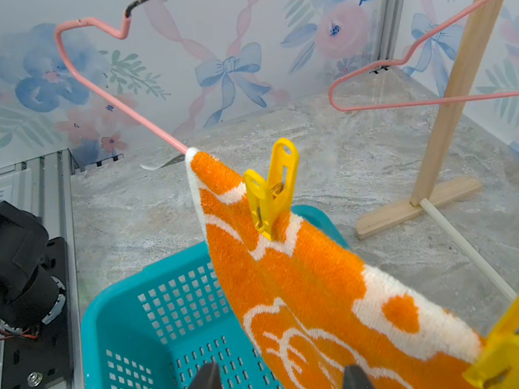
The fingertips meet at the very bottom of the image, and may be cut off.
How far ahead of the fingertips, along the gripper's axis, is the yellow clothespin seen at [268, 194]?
7.8 cm
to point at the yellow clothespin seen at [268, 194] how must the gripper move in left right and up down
left 1.1 cm and up 1.3 cm
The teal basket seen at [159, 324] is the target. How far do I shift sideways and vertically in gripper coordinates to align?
left 14.7 cm and down 21.3 cm
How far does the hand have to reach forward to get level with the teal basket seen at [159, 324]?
21.5 cm
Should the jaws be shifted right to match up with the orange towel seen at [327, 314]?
yes
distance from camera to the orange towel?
17.1 cm
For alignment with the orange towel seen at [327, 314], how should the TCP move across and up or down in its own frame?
right 1.7 cm and down 4.2 cm
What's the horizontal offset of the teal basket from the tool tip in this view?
left 14.7 cm
